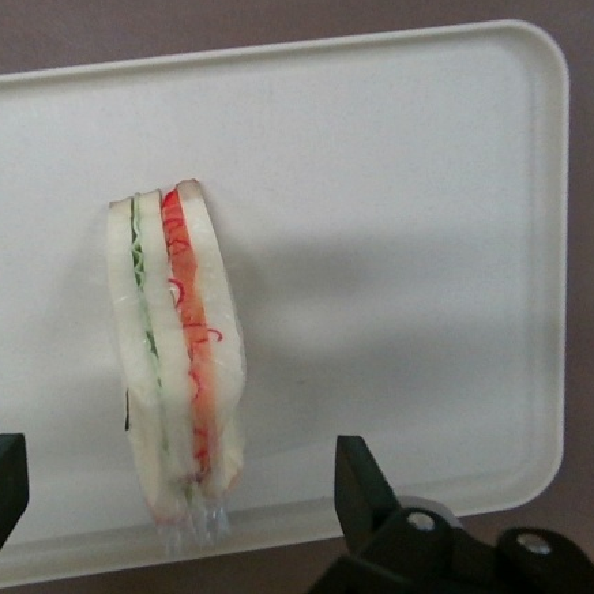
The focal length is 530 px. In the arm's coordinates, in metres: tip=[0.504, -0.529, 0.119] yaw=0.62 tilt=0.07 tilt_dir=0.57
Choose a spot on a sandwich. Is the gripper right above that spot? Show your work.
Sandwich: pixel (177, 363)
Where the gripper would land: (185, 387)
Offset right in the image ~ -0.002 m
Offset up in the image ~ 0.009 m
Image right, in the arm's axes = (cos(yaw), sin(yaw)) = (cos(0.62), sin(0.62)) = (0.814, 0.581)
Image up, in the arm's axes = (-sin(yaw), cos(yaw)) = (-0.581, 0.814)
Move = offset right * image right + offset up * image up = -0.002 * (0.814, 0.581) + 0.009 * (-0.581, 0.814) = (-0.007, 0.006) m
Target = tip + move = (0.504, -0.529) + (-0.007, 0.006) = (0.497, -0.523) m
Distance to move = sqrt((-0.007)**2 + 0.006**2) = 0.009 m
Lined up (within 0.02 m)? 0.009 < 0.02, so yes
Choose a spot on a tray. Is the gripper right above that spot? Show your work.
Tray: pixel (410, 213)
Where the gripper would land: (185, 387)
Offset right in the image ~ 0.120 m
Offset up in the image ~ 0.063 m
Image right, in the arm's axes = (cos(yaw), sin(yaw)) = (cos(0.62), sin(0.62)) = (0.814, 0.581)
Image up, in the arm's axes = (-sin(yaw), cos(yaw)) = (-0.581, 0.814)
Move = offset right * image right + offset up * image up = 0.120 * (0.814, 0.581) + 0.063 * (-0.581, 0.814) = (0.061, 0.121) m
Target = tip + move = (0.504, -0.529) + (0.061, 0.121) = (0.565, -0.408) m
Distance to move = sqrt(0.061**2 + 0.121**2) = 0.136 m
Lined up (within 0.02 m)? 0.136 >= 0.02, so no
